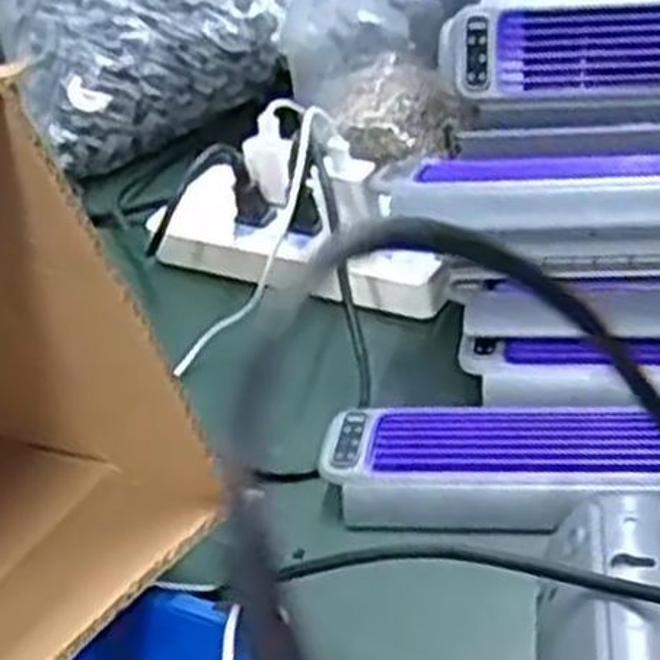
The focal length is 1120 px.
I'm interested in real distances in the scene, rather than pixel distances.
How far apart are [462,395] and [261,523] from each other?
0.582ft

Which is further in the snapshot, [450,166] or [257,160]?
[257,160]

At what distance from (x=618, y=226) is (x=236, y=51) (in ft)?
1.418

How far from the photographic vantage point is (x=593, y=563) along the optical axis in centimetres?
45.4

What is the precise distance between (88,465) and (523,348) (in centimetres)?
25.4

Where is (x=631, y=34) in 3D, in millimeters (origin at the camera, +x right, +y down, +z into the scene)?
(180, -175, 671)

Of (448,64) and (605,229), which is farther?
(448,64)

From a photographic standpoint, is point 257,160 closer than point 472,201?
No

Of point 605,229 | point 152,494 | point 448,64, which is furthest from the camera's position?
point 448,64

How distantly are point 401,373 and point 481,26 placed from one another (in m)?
0.227

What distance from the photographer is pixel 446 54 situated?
28.49 inches

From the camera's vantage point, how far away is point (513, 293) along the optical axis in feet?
2.195

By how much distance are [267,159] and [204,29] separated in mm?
183

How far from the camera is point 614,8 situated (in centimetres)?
67.0

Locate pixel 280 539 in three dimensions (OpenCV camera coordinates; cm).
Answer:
(-2.7, 11.5, 61.5)

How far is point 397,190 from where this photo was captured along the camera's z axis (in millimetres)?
656

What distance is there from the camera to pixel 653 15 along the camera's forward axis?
670mm

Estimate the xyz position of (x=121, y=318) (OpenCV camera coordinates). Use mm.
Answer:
(-86, -4, 492)

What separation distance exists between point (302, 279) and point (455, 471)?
0.247m

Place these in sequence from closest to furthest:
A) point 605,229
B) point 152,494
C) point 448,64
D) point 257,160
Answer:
point 152,494 < point 605,229 < point 448,64 < point 257,160

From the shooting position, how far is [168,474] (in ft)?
1.816

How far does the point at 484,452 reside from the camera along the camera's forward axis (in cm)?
59.6

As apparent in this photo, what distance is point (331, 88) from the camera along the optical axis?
95.3 cm
